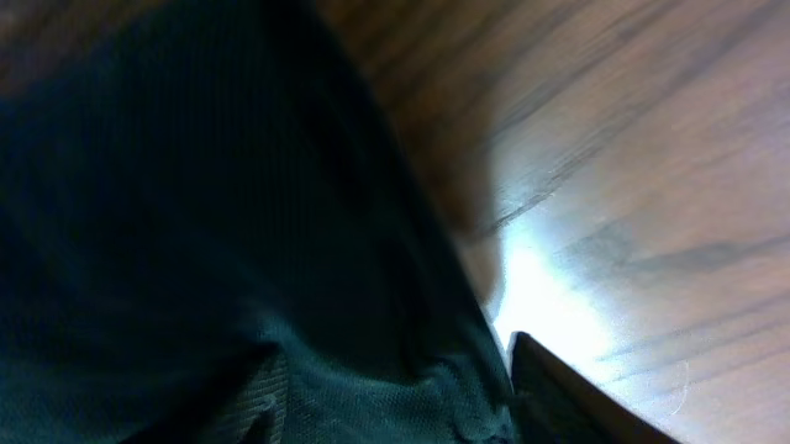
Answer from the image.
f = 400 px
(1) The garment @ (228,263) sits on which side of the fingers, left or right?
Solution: left
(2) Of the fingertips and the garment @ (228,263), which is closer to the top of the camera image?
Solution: the garment @ (228,263)
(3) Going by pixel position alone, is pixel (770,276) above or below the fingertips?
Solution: above
